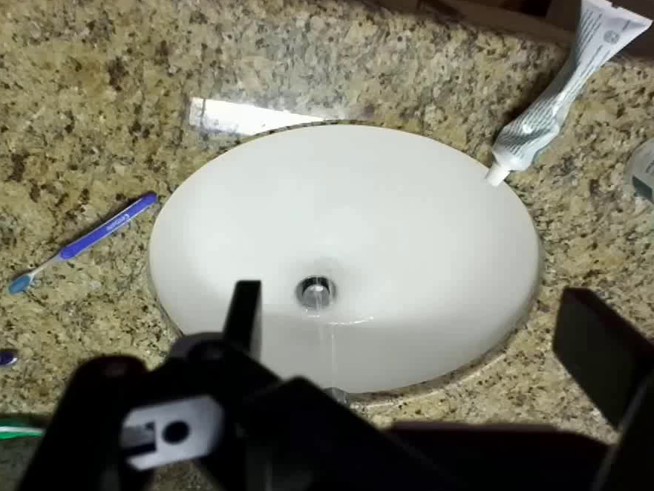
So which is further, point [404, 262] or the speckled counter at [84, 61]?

point [404, 262]

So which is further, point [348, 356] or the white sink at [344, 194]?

point [348, 356]

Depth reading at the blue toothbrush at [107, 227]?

19.9 inches

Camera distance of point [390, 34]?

17.5 inches

